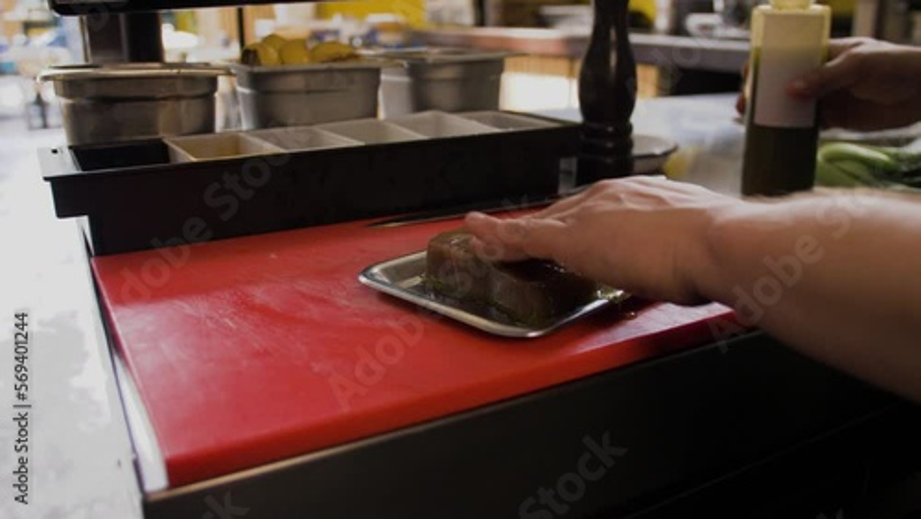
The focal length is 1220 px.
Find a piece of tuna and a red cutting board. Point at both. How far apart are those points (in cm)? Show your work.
Piece of tuna: at (505, 282), depth ≈ 91.6 cm
Red cutting board: at (330, 348), depth ≈ 86.8 cm
Offset across the image ≈ 13.4 cm
Depth offset = 91.6 - 86.8 = 4.8 cm
Total distance = √(offset across the image² + depth offset²) = √(13.4² + 4.8²) = 14.2 cm
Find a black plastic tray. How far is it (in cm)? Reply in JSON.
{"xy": [293, 184], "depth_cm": 112.2}
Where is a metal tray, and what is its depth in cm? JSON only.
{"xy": [465, 311], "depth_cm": 91.2}
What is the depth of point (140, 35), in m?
1.256
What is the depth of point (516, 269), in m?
0.925
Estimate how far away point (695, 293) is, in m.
0.868
